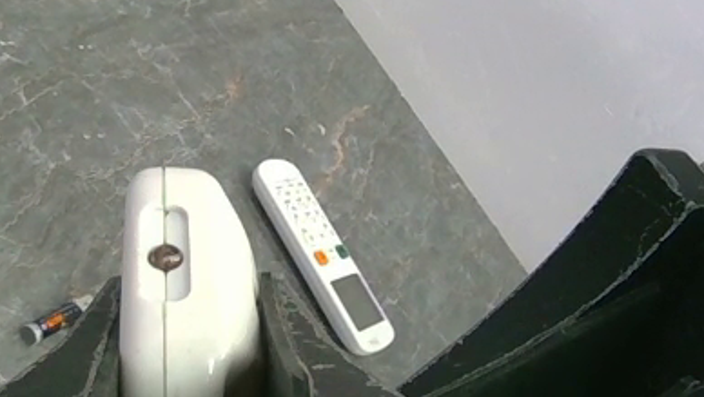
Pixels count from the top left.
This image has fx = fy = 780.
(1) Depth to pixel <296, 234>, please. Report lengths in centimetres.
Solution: It's 51 cm away.
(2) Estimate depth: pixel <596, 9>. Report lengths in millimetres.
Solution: Close to 789 mm.
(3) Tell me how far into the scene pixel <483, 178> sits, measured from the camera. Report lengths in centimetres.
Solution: It's about 86 cm away.
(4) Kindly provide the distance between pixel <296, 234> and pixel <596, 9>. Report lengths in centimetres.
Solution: Close to 43 cm.
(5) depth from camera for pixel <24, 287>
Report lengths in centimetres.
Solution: Approximately 36 cm.
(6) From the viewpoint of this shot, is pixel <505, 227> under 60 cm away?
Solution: no
